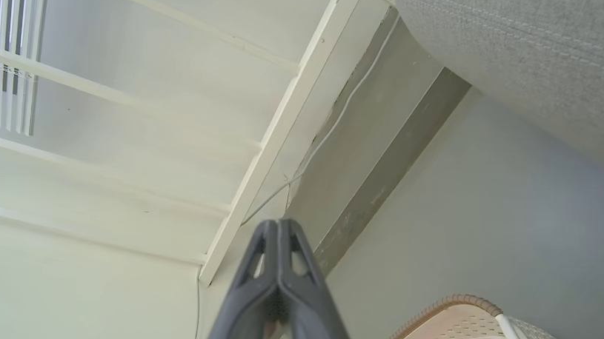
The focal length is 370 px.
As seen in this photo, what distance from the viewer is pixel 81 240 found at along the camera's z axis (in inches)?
34.90

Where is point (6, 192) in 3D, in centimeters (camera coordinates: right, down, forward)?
(-73.6, 5.3, 82.7)

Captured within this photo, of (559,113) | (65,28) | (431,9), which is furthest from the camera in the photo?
(65,28)

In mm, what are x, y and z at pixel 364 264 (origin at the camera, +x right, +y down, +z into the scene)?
(133, 203, 776)

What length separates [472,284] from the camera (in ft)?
1.773

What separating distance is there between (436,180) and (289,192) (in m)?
0.502

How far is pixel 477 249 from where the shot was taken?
0.556 m

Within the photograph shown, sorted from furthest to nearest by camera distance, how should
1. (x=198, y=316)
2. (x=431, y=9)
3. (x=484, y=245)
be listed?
(x=198, y=316) → (x=484, y=245) → (x=431, y=9)

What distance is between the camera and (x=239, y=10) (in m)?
0.882

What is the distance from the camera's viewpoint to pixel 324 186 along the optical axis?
905 mm

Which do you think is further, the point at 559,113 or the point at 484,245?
the point at 484,245

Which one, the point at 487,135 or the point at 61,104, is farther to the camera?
the point at 61,104

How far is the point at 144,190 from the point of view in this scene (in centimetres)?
98.1

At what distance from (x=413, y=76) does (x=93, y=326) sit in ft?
3.131

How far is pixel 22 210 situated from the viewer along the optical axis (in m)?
0.834

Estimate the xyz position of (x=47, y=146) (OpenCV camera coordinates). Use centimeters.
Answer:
(-68.5, -6.6, 91.8)

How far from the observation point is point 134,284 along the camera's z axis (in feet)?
3.036

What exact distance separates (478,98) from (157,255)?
84.2 cm

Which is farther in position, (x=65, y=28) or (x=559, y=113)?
(x=65, y=28)

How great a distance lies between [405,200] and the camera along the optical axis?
736 mm

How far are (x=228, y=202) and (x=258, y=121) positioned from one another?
0.274 meters

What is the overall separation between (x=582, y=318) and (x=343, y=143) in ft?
1.902

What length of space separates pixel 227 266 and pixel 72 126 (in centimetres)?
57.8
